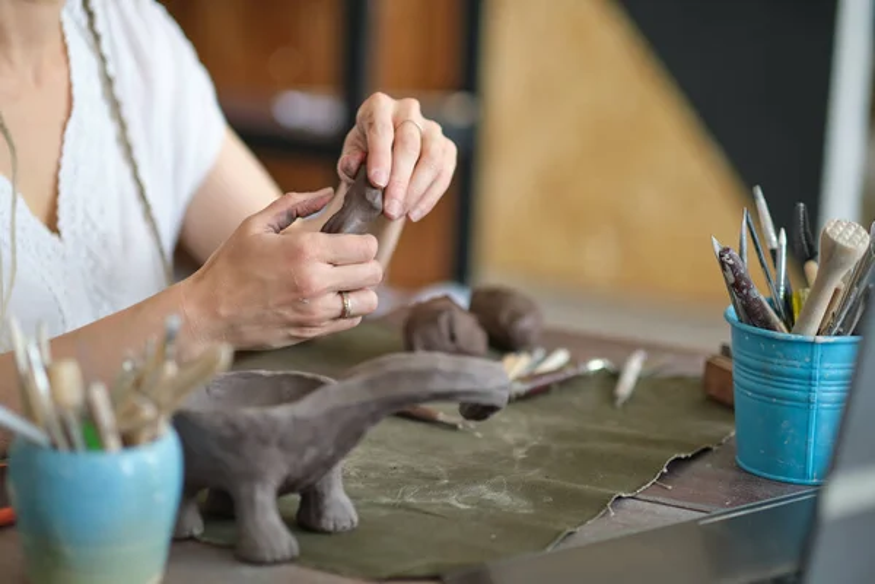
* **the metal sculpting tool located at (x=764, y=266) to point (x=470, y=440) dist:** 0.26 m
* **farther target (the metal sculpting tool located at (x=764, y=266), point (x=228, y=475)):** the metal sculpting tool located at (x=764, y=266)
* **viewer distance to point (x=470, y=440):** 1.30 m
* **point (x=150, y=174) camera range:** 1.62 m
